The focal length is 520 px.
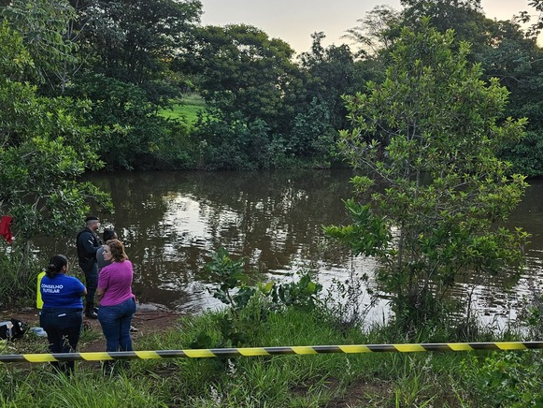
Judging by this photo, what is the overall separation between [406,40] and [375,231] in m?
2.55

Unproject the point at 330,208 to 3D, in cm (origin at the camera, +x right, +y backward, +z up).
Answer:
(235, -2032, -17)

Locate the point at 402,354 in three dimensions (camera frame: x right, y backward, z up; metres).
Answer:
(1.26, -4.86, -1.45)

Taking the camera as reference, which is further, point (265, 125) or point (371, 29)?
point (371, 29)

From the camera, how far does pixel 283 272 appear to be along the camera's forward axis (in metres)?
11.3

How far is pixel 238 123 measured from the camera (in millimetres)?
33567

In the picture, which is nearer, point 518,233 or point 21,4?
point 518,233

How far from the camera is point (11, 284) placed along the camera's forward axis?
8678 millimetres

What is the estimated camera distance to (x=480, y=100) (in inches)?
243

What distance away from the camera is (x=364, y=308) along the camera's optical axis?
758cm

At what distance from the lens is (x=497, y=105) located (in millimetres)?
6155

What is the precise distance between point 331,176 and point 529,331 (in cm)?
2669

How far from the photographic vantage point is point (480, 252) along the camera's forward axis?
5.83 meters

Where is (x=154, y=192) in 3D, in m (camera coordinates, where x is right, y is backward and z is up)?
(-5.17, -23.83, 0.52)

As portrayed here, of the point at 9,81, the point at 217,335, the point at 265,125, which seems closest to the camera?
the point at 217,335

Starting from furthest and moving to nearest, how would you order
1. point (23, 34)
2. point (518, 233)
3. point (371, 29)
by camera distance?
point (371, 29) → point (23, 34) → point (518, 233)

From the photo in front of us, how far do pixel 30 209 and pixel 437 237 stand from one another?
5.93 m

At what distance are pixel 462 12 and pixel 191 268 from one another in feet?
107

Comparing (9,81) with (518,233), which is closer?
(518,233)

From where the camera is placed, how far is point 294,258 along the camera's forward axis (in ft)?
41.0

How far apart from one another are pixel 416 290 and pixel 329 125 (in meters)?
29.8

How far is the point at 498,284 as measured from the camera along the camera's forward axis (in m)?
9.98

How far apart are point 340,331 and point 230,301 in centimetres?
142
